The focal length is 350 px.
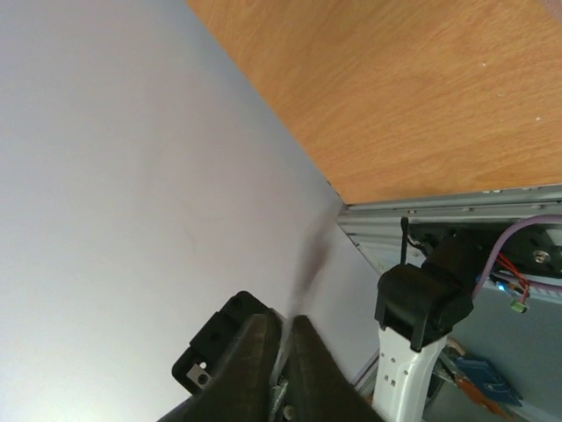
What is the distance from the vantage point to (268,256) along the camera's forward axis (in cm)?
67.5

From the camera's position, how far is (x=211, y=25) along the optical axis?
0.552 metres

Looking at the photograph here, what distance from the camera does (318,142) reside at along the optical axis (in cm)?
56.0

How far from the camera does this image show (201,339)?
22.2 cm

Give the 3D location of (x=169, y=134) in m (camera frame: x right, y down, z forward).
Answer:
(-0.195, -0.132, 0.619)

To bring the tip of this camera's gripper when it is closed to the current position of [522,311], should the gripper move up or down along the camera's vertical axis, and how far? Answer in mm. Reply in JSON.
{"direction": "down", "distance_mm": 84}

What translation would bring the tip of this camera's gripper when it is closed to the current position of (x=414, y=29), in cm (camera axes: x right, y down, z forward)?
(11.8, -18.9, 20.2)

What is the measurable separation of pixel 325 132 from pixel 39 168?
0.459 metres

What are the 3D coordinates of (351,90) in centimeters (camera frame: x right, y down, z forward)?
(8.8, -14.1, 41.3)

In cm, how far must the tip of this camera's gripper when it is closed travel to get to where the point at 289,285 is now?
60.6

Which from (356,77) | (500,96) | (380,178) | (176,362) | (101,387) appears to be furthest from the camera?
(101,387)

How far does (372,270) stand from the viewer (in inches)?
29.59

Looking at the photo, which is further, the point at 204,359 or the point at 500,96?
the point at 500,96

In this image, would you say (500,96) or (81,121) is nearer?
(500,96)

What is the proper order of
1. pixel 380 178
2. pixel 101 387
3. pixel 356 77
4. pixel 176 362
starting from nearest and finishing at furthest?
pixel 176 362
pixel 356 77
pixel 380 178
pixel 101 387

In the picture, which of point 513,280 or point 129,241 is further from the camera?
point 129,241

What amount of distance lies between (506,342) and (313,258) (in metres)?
0.353

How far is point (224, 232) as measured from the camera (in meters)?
0.646

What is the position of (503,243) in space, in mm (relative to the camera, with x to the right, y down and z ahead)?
(247, 38, 376)

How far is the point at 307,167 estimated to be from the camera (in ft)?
2.300

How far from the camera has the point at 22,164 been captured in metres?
0.543

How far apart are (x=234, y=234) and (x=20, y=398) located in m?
0.413

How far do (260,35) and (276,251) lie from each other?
0.383 m

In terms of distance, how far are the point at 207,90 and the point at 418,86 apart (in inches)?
16.49

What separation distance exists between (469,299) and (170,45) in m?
0.618

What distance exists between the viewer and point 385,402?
1.405 ft

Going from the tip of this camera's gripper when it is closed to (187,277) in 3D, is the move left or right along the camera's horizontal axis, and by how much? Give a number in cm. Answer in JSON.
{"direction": "left", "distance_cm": 16.4}
